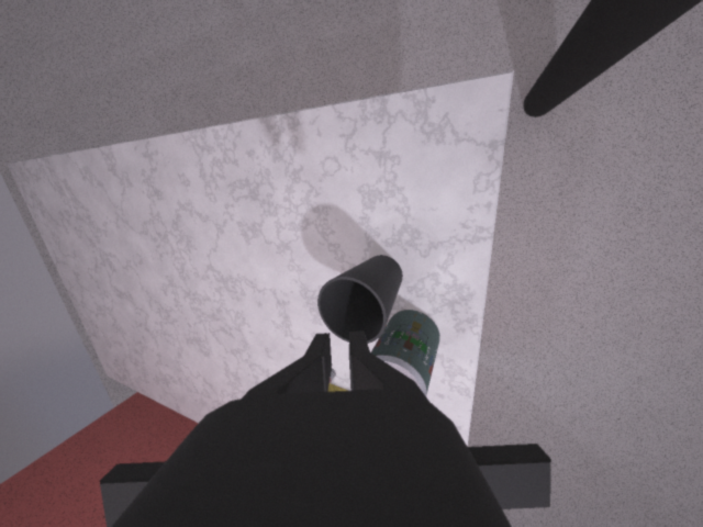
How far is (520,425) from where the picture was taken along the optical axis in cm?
125.5

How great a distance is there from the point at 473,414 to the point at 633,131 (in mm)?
1306

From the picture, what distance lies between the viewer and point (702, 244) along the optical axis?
0.80 meters

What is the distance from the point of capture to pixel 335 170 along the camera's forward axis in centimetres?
34.7

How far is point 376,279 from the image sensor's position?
0.28 metres

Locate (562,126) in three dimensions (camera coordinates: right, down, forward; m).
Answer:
(0.675, -0.437, 0.843)

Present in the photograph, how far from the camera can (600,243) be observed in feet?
2.96

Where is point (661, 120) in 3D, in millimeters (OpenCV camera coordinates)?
(883, -408, 751)

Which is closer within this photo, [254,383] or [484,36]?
[254,383]

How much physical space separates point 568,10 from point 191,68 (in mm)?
1597

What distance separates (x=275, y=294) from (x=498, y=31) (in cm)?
105.4

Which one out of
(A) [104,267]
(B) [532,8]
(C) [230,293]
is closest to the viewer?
(C) [230,293]

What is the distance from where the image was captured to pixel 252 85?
1254mm

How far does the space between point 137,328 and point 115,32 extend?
1821 millimetres

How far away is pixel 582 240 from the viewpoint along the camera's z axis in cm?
92.0

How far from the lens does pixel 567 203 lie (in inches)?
35.56
